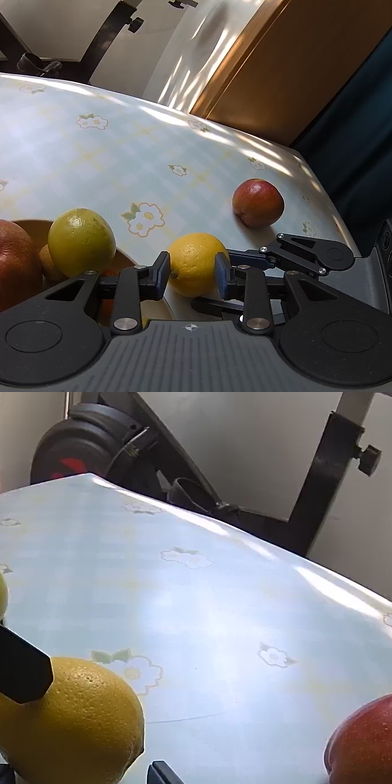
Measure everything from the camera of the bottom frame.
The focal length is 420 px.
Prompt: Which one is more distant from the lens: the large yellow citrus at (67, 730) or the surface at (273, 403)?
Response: the surface at (273, 403)

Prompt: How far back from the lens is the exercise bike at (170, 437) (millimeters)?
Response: roughly 883 millimeters

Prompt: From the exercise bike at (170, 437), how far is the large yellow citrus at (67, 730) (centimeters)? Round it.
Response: roughly 85 centimeters

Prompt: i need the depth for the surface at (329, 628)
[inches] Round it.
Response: roughly 12 inches

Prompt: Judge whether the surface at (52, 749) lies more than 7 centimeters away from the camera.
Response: yes

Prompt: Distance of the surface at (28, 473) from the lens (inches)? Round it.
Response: roughly 48 inches

